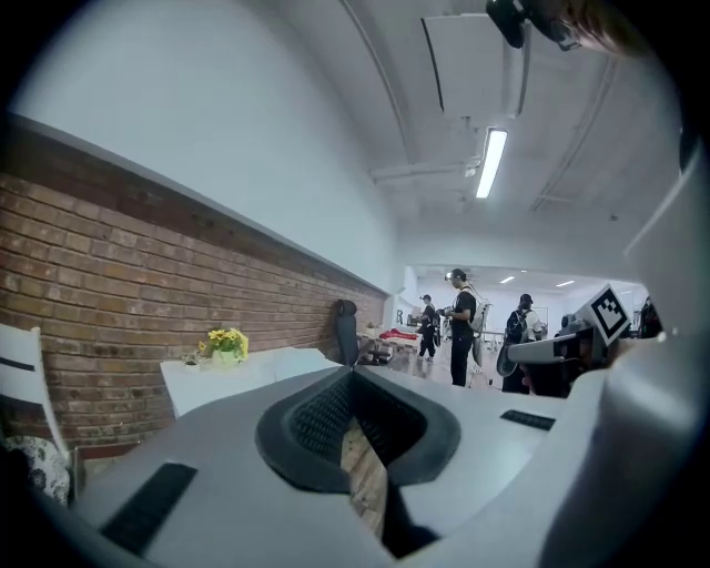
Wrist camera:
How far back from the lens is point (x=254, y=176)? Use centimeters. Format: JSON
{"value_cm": 63.8}

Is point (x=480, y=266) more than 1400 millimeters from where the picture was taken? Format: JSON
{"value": true}

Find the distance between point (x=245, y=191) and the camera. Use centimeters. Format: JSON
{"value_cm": 61.5}

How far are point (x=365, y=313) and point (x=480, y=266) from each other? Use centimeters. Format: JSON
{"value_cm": 233.5}

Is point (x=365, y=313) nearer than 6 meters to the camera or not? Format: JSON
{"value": true}

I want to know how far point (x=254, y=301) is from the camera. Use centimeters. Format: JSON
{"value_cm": 85.0}

